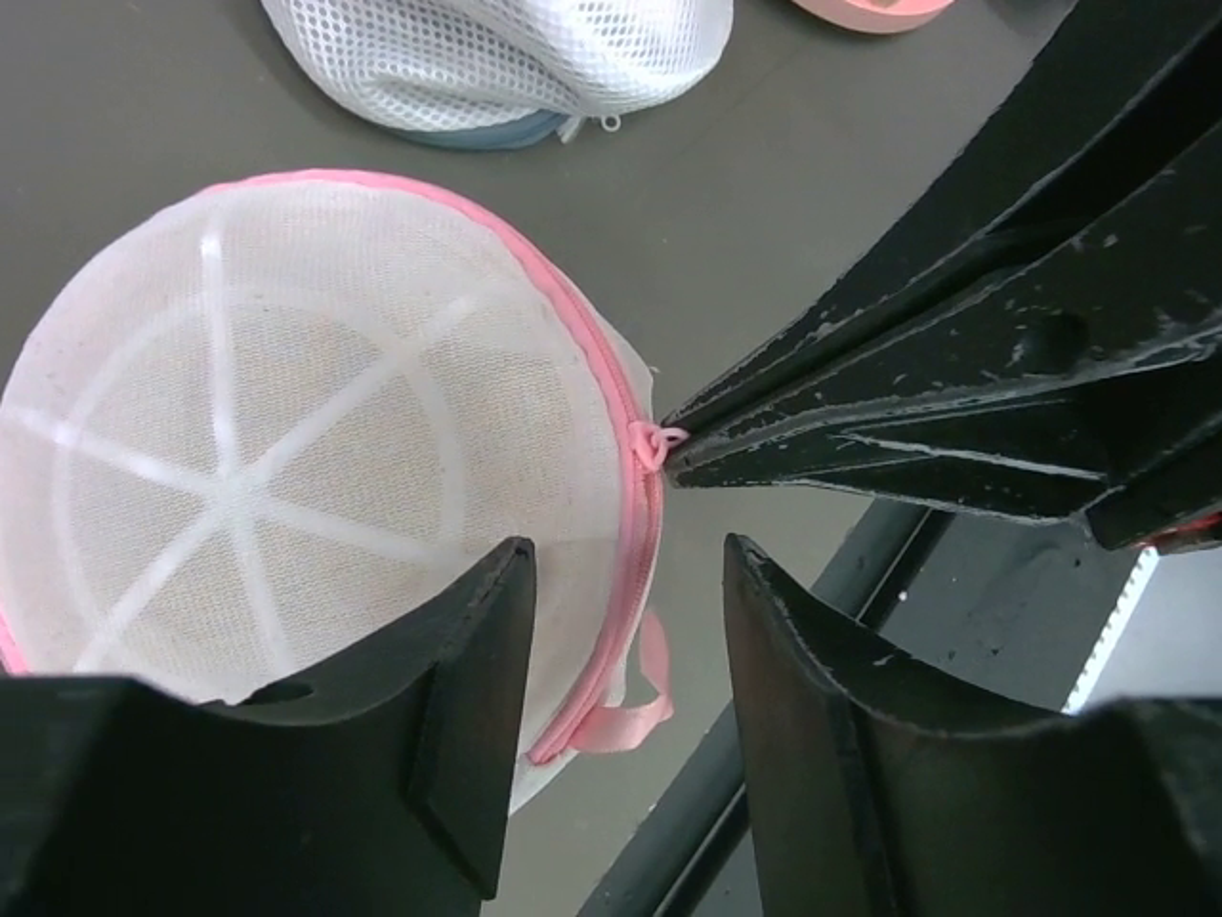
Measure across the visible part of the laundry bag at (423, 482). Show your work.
Physical size ≈ 14.4 cm
Endpoints: (12, 373), (656, 544)
Size in the image = sqrt((656 - 12)^2 + (544 - 373)^2) = 666 px
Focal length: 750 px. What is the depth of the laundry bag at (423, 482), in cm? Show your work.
Distance from the camera = focal length * physical size / size in the image = 750 * 14.4 / 666 = 16.2 cm
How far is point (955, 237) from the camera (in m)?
0.107
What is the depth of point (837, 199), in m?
0.372
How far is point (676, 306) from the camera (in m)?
0.331
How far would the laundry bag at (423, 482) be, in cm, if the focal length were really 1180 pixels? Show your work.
Distance from the camera = focal length * physical size / size in the image = 1180 * 14.4 / 666 = 25.5 cm
